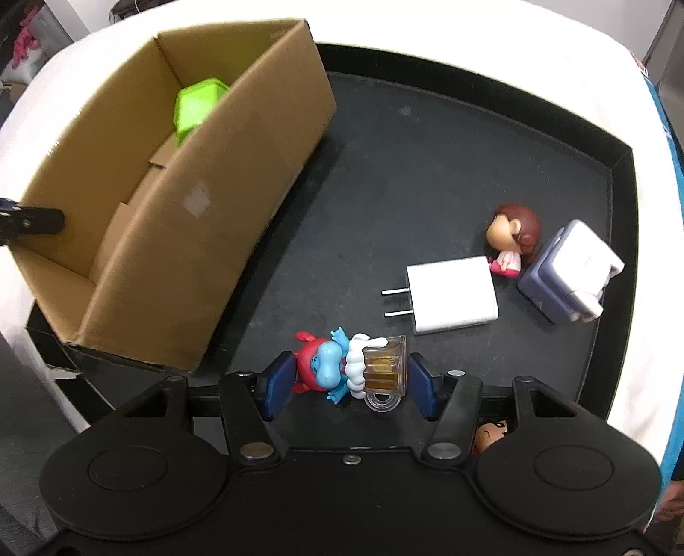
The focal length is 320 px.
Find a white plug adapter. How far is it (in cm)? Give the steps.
Position in the image: (452, 294)
Edges: (433, 262), (444, 329)
Size in pixels = √((444 − 433)² + (329 − 262)²) = 68 px
Actual size ≈ 3.7 cm
Distance from the camera = focal length × actual size ÷ size in pixels = 320 × 3.7 ÷ 68 = 17.4 cm
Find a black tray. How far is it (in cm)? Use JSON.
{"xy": [411, 168], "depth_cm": 21.3}
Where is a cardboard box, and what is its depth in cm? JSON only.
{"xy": [139, 276], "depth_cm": 10.6}
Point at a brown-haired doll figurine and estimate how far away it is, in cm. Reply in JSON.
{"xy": [514, 232], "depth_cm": 15.8}
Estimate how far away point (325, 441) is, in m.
0.171
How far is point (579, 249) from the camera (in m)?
0.141
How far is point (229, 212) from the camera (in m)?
0.142
